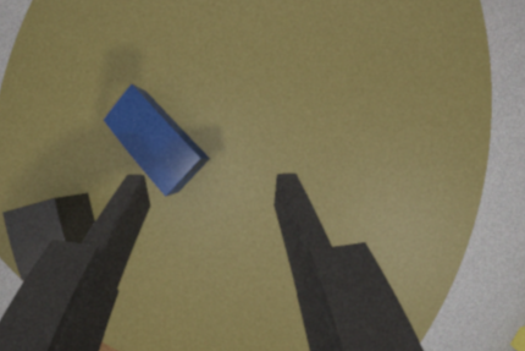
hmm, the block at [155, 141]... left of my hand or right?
left

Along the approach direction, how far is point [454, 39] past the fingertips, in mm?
109

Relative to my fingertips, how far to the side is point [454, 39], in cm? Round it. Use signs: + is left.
-28

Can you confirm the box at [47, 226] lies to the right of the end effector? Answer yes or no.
No.

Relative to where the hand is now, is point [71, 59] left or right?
left

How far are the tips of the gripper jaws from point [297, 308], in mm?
185

